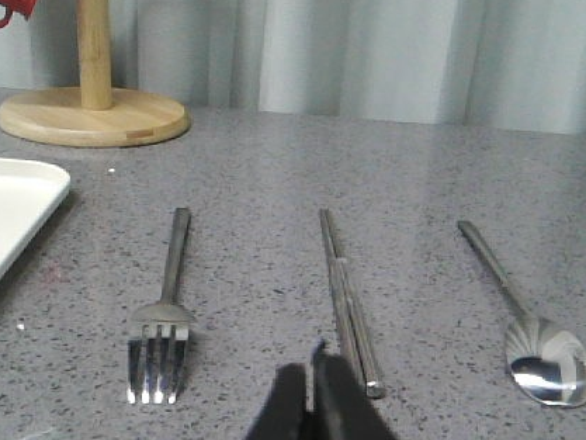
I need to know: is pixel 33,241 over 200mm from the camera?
Yes
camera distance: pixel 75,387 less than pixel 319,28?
Yes
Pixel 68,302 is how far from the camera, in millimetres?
320mm
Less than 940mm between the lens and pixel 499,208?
Yes
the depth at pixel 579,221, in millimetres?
466mm
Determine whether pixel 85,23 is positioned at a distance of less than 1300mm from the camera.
Yes
